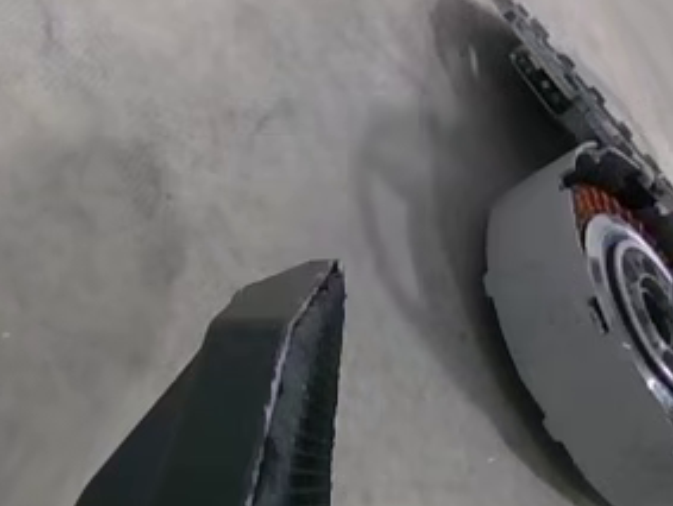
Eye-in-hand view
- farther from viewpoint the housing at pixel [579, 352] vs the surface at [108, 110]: the housing at pixel [579, 352]
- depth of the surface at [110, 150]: 0.14 m
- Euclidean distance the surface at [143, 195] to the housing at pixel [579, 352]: 0.09 m
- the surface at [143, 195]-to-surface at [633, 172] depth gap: 0.09 m
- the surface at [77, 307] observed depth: 0.13 m
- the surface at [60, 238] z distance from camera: 0.13 m
